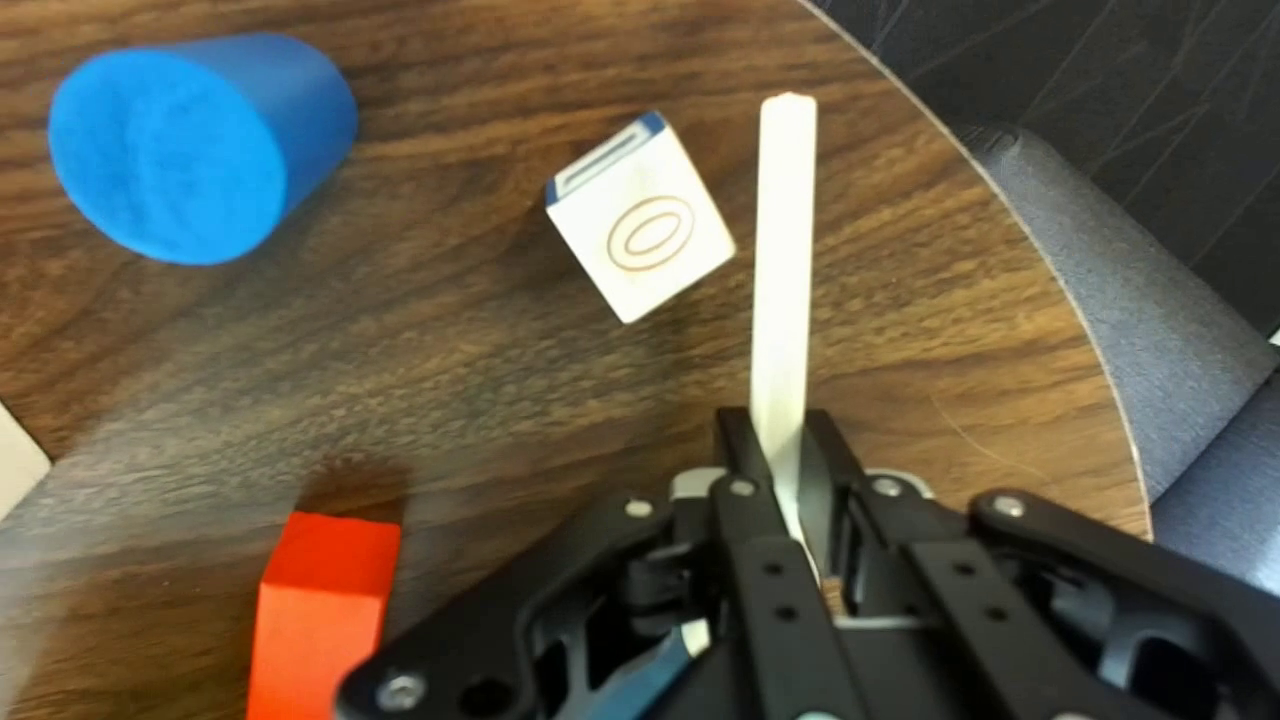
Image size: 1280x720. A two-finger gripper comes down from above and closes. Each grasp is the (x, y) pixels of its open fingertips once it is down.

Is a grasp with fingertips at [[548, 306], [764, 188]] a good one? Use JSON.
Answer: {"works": true}

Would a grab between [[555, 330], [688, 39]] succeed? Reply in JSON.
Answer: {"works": true}

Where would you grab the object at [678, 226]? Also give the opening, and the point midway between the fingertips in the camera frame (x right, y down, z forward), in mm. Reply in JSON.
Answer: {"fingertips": [[537, 266], [728, 141]], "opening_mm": 53, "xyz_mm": [-3, -37, 170]}

